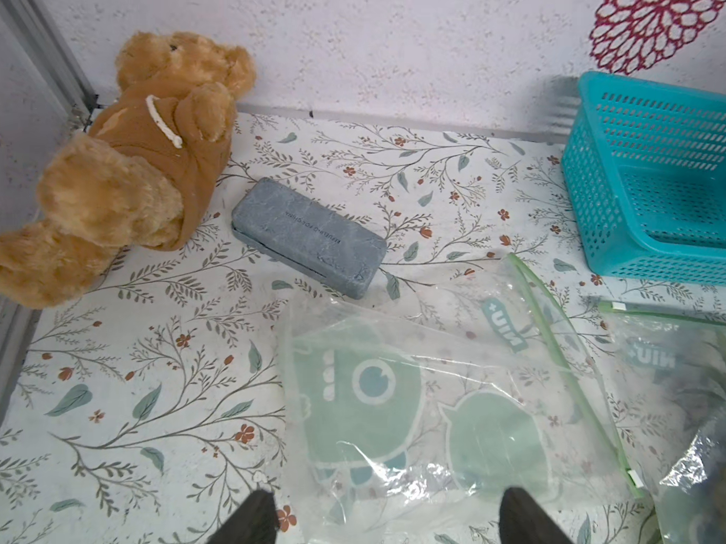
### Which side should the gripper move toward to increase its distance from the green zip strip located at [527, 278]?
left

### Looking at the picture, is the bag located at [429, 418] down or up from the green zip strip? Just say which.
down

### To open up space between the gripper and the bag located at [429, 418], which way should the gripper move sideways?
left

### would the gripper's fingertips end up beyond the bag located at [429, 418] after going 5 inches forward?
no

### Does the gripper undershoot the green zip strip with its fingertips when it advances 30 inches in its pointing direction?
no

